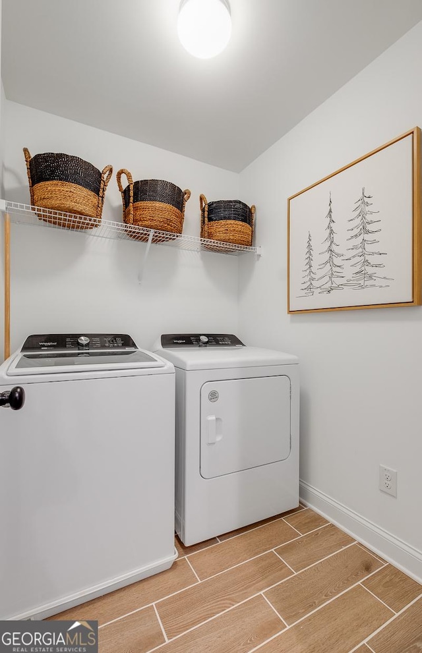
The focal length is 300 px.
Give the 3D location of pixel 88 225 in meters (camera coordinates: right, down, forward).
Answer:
(-0.75, -0.61, 1.83)

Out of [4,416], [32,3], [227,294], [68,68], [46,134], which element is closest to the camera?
[4,416]

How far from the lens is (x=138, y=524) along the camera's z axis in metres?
1.27

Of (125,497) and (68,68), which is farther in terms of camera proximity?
(68,68)

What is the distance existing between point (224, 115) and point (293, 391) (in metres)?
1.75

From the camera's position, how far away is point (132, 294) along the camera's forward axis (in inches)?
84.0

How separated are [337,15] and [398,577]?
2399 millimetres

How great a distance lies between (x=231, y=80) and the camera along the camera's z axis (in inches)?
63.4

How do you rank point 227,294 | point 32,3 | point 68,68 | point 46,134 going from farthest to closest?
point 227,294 > point 46,134 > point 68,68 > point 32,3

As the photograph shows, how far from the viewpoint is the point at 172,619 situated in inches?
43.6

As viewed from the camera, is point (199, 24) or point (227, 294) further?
point (227, 294)

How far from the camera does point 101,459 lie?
1.20 m

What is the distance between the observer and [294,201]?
193 cm

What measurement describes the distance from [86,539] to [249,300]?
183 centimetres

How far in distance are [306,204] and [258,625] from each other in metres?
2.01

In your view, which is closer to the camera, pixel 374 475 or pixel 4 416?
pixel 4 416

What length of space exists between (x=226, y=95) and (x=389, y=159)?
38.5 inches

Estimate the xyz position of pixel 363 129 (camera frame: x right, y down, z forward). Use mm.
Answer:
(773, -998, 1523)

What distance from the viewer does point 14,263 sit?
1.79m

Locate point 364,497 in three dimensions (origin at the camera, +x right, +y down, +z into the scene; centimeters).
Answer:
(77, 85, 150)

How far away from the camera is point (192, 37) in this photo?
1238 mm

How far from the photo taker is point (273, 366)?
5.51 ft

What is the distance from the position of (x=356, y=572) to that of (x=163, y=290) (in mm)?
1912
